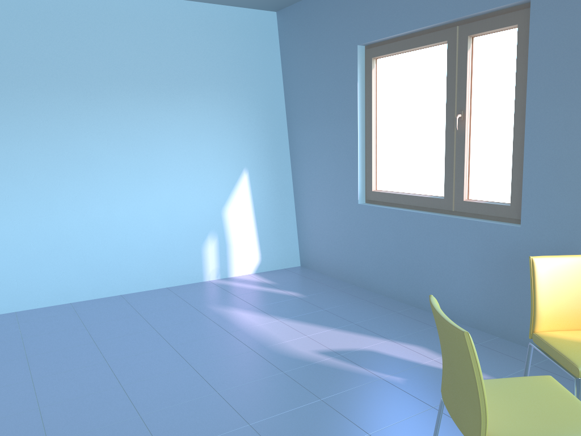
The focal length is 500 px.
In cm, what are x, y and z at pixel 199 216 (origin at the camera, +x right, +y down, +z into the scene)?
(-81, -2, 450)

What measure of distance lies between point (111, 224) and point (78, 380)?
1.67m

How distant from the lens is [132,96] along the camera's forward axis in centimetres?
421

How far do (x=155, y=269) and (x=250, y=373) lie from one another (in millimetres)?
1909

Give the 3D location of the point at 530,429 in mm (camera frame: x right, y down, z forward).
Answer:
(714, 628, 1494)

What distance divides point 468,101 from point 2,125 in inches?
130

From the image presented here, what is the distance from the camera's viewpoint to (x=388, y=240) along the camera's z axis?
391cm

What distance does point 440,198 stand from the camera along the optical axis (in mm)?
3494

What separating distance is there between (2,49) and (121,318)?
7.14 feet

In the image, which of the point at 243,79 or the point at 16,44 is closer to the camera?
the point at 16,44

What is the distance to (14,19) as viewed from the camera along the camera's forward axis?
149 inches

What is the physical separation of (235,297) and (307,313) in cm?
71

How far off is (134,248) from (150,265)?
0.21m

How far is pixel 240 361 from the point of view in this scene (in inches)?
114

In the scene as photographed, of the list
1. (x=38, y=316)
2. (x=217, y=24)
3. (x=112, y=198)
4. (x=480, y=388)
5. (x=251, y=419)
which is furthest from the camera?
(x=217, y=24)

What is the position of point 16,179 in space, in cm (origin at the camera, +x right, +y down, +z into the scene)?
(-205, -29, 376)

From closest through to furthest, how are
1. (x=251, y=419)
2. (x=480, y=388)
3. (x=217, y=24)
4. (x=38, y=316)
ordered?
(x=480, y=388) → (x=251, y=419) → (x=38, y=316) → (x=217, y=24)

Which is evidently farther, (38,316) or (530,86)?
(38,316)

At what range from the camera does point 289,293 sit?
163 inches

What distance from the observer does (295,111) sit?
485 cm

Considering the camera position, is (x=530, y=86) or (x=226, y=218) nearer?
(x=530, y=86)

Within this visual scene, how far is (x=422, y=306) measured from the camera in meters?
3.67

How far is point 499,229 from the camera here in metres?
3.05
